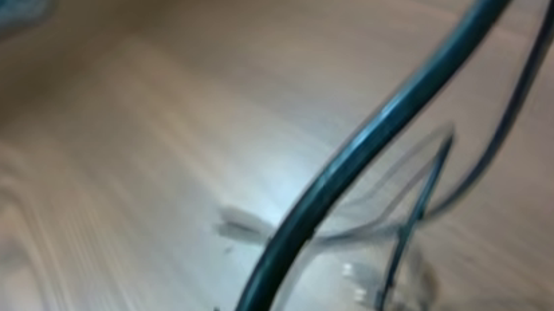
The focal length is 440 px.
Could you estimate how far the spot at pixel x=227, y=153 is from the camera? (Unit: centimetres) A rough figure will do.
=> Roughly 53 centimetres.
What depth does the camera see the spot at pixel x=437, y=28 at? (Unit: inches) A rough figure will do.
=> It's roughly 22 inches from the lens.
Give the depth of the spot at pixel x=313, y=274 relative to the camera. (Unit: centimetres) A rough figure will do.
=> It's 41 centimetres away.
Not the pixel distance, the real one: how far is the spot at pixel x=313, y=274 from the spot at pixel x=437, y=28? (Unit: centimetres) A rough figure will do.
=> Looks like 34 centimetres.
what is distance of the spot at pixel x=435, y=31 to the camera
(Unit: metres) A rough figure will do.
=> It's 0.55 metres away.
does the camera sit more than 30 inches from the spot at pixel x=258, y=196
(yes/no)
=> no
